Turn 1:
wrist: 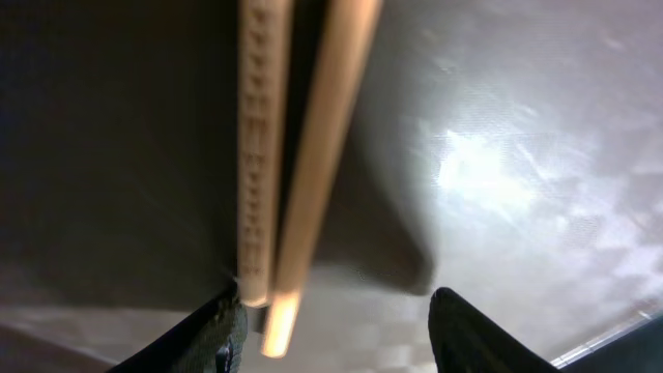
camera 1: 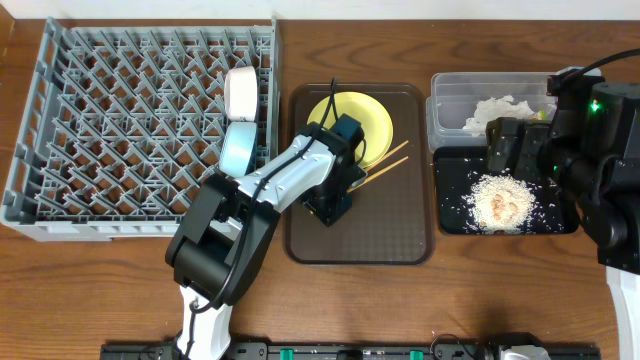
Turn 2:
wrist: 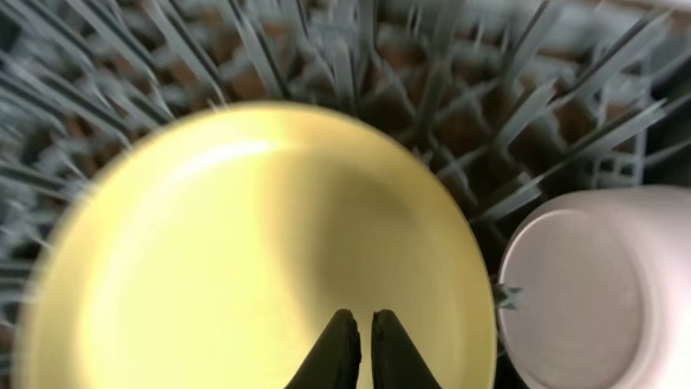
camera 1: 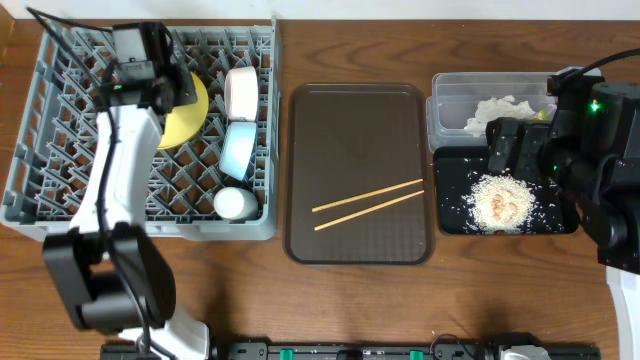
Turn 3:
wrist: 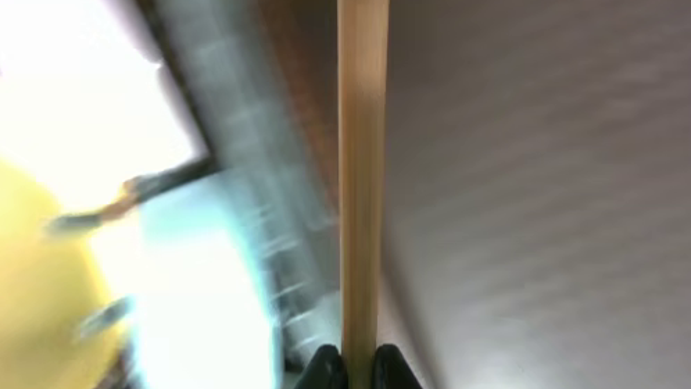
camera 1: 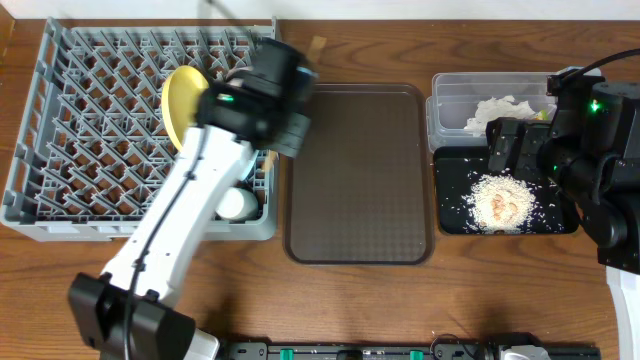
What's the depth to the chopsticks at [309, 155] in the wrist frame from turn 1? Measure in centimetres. 7.1
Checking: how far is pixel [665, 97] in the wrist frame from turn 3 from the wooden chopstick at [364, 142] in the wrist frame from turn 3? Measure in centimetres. 28.1
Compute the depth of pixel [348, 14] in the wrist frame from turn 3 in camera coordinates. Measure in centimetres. 6.4
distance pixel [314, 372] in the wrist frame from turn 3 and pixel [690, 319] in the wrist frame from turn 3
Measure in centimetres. 29.3
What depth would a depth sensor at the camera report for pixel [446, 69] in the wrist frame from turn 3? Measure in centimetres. 28.7
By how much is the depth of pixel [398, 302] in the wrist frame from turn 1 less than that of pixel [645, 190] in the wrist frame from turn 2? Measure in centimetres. 6.4
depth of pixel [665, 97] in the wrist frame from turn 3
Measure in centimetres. 27.1
